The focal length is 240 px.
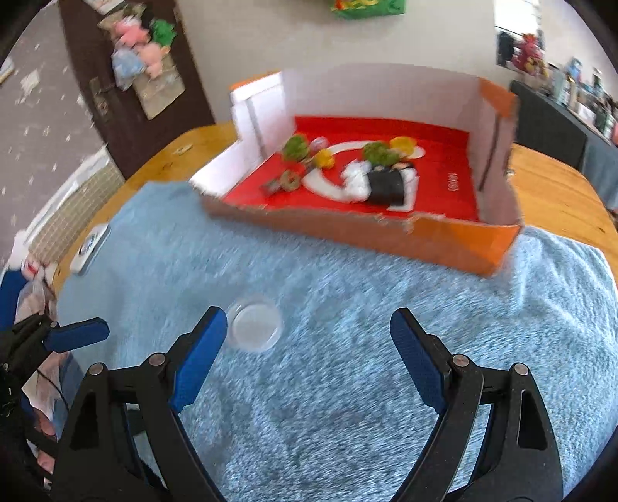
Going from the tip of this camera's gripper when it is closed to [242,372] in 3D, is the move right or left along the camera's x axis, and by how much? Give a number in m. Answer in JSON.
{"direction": "left", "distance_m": 0.042}

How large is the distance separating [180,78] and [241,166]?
142.1 centimetres

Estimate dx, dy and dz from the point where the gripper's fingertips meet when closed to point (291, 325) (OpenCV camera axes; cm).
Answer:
(-1.1, 1.5, 2.0)

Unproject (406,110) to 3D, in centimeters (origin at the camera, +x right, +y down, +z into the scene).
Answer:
(12.8, -17.5, 25.3)

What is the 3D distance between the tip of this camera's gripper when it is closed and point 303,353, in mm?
30

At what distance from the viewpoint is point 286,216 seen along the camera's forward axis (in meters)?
0.16

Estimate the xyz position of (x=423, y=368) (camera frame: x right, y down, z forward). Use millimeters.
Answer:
(43, 45, 72)

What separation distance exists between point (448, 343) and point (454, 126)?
260 millimetres

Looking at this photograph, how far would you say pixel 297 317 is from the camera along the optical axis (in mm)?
152

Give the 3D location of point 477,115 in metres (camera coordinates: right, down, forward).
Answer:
(0.208, -0.160, 0.203)

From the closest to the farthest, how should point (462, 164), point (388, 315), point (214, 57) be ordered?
point (388, 315) → point (462, 164) → point (214, 57)

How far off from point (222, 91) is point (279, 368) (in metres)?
1.69

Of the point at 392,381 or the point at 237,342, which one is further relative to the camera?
the point at 237,342

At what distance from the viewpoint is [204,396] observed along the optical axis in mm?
125

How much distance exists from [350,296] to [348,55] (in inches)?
49.46

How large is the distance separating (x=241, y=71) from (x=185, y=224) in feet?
4.56

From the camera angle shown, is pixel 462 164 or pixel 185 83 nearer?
pixel 462 164

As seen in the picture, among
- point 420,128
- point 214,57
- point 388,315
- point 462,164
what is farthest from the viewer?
point 214,57

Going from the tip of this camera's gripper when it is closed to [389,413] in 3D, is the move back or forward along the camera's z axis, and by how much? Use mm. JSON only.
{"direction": "back", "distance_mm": 28}

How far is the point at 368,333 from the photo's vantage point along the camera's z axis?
5.37 inches

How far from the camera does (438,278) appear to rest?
0.15 meters

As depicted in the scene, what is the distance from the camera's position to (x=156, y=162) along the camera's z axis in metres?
0.45

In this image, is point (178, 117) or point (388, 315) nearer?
point (388, 315)

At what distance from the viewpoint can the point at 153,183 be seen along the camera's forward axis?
1.142 ft

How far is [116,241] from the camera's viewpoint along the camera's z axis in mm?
260

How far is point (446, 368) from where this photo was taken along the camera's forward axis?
0.06 metres

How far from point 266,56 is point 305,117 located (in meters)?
1.15
